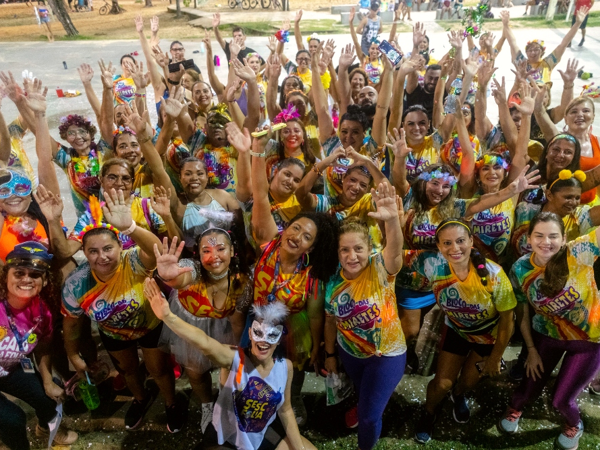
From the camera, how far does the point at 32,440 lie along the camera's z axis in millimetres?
3008

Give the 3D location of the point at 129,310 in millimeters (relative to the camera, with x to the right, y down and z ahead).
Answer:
(-1054, 528, 2667)

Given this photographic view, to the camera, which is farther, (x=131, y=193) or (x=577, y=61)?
(x=577, y=61)

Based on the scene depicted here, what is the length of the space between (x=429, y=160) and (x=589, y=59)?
12.1 metres

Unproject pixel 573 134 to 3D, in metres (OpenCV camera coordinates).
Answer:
(2.39, -0.79, 3.70)

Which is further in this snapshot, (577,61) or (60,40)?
(60,40)

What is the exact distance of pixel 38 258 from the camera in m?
2.57

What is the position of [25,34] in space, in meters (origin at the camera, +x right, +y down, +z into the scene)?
(-13.01, -9.07, 20.50)

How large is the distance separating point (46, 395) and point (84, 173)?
185 cm

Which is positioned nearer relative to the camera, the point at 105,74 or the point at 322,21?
the point at 105,74

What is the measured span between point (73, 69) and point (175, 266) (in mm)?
13771

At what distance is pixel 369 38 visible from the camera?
9.40 meters

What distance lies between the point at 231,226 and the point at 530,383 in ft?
7.52

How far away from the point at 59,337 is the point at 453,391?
9.33 feet

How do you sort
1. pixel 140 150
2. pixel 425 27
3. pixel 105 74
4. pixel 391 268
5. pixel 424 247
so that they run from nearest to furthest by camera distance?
pixel 391 268
pixel 424 247
pixel 140 150
pixel 105 74
pixel 425 27

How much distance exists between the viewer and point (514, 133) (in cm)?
380

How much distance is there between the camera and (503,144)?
389 cm

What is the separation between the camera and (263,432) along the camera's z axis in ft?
8.37

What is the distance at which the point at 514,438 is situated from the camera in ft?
9.44

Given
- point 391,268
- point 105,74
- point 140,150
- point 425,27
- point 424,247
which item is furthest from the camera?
point 425,27

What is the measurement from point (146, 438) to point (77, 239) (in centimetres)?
149

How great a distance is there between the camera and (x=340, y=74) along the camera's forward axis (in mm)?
4720

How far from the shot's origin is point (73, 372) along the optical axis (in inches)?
134
